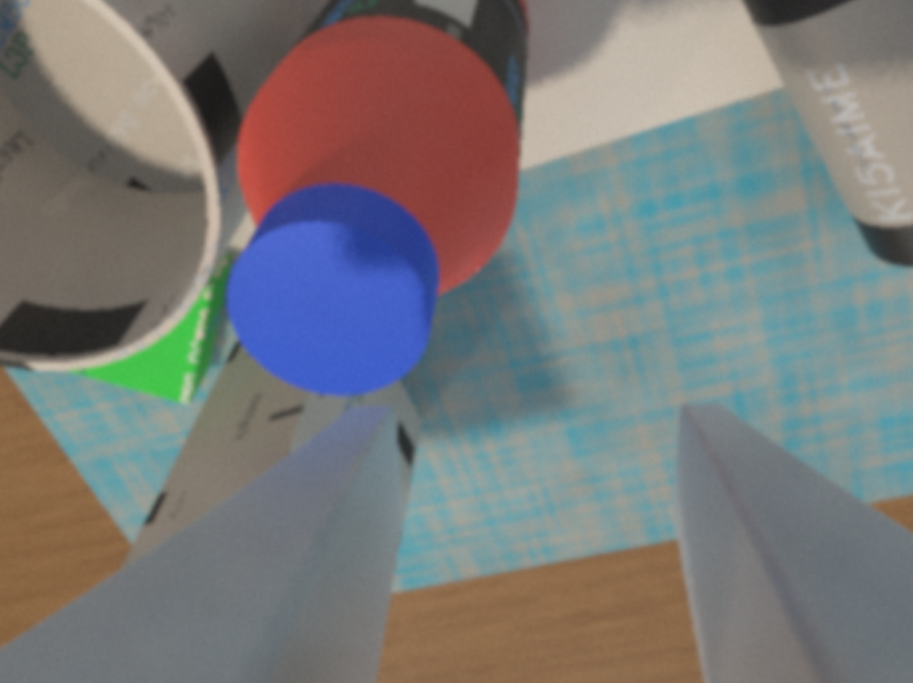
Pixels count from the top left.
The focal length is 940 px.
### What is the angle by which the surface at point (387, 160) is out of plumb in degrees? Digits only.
23

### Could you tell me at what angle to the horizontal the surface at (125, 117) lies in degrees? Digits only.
0

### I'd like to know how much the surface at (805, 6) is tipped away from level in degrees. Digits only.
35

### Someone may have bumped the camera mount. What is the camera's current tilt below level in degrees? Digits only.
56

